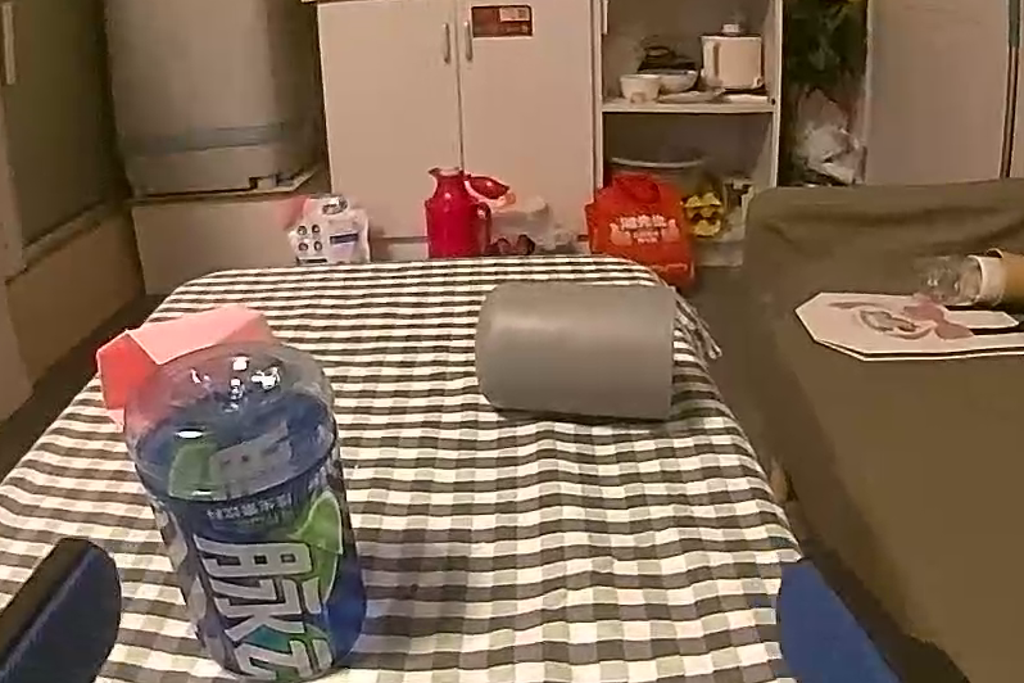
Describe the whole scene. A table with a checkered cloth holds a blue labelled container, a grey cylinder lying on its side and a pink object. Behind it are pale cabinets and open shelves, with a red jug and a red bag in front of them. A brownish couch-like seat with a few items on it is on the right.
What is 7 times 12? 7 times 12 is 84.
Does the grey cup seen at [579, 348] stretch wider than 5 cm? yes
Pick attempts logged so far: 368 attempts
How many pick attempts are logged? 368 attempts
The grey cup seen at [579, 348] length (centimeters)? 10.1 cm
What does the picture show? It shows a cloth-covered table with a few objects on it in a room with cabinets and a brownish seat.
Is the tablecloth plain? No, it's checkered.
